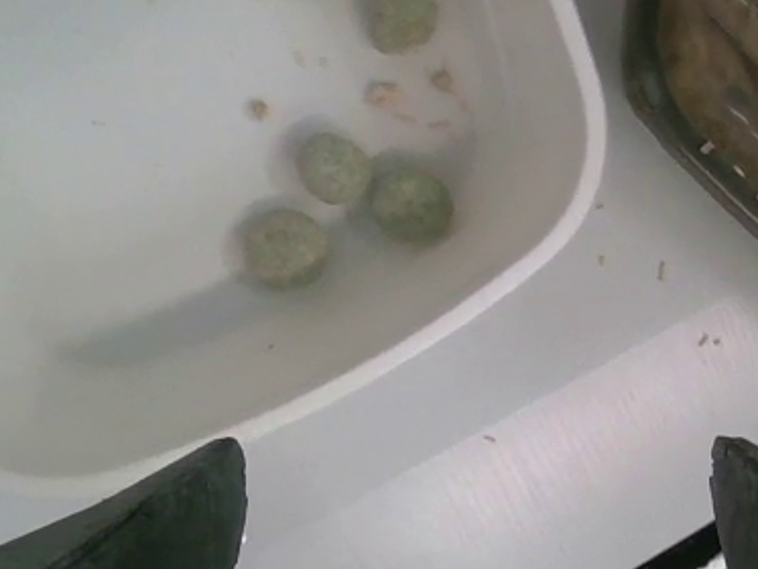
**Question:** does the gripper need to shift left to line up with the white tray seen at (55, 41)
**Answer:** yep

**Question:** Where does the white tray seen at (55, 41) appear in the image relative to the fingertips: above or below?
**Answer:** Above.

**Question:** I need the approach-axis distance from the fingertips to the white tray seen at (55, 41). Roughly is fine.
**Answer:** 9 inches forward.

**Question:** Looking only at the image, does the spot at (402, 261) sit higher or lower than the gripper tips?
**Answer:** Higher.

